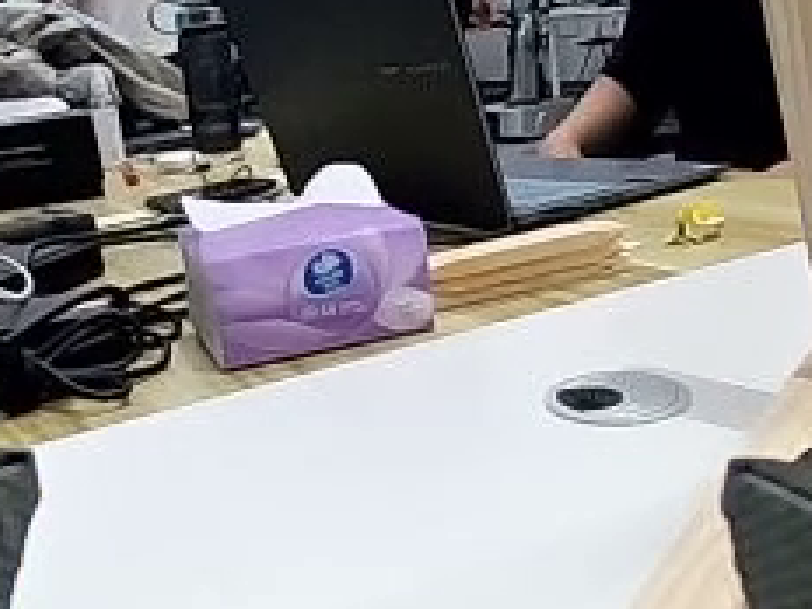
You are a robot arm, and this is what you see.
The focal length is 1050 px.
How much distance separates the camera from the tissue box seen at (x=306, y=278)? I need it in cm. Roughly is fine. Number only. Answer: 55
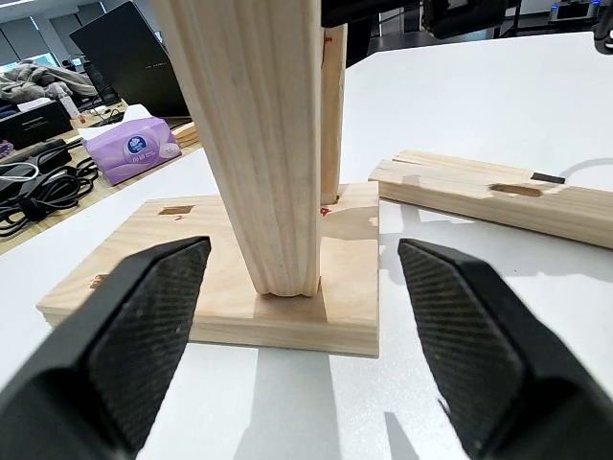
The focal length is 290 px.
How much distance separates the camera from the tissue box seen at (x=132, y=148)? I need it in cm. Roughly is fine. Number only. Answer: 45
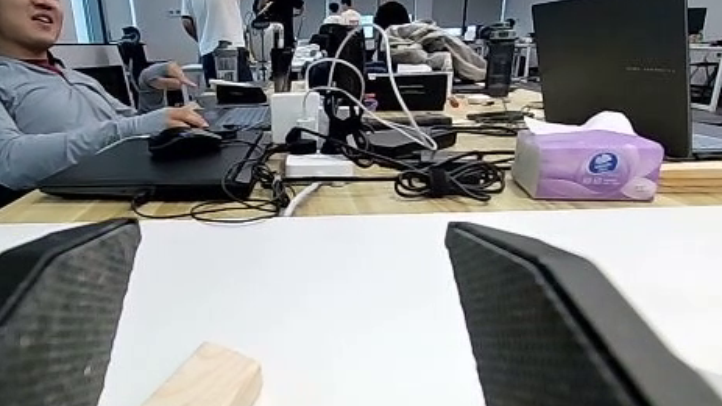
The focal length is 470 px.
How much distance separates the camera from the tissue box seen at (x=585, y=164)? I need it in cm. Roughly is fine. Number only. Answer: 51
